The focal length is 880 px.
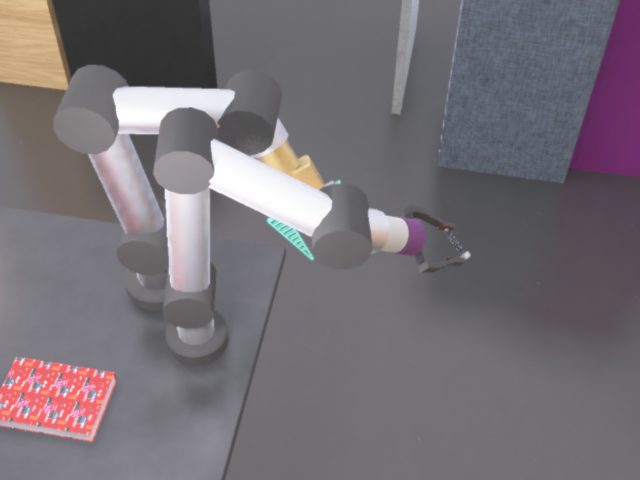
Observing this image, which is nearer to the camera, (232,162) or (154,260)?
(232,162)

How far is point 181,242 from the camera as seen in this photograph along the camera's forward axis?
4.796ft

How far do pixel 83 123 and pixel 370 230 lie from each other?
49.7 cm

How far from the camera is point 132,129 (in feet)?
4.84

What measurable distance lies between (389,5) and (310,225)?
111.01 inches

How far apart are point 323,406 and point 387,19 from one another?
197.1 centimetres

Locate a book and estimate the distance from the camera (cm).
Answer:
(55,398), 161.3 cm

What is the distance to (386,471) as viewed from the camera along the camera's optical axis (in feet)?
8.03

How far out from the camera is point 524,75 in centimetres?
288.8

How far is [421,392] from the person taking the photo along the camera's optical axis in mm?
2617

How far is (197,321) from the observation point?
5.255ft

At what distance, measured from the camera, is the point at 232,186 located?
1.33 meters

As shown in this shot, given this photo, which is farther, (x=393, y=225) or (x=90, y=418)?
(x=90, y=418)

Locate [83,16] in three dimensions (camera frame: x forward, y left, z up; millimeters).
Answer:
(3246, 873, 825)

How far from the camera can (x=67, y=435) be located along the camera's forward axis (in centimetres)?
158.6

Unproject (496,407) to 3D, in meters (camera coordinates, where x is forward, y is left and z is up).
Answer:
(2.586, -0.519, -0.492)

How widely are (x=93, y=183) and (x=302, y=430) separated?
1.26 m

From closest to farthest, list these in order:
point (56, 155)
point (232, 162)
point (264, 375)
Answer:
point (232, 162)
point (264, 375)
point (56, 155)
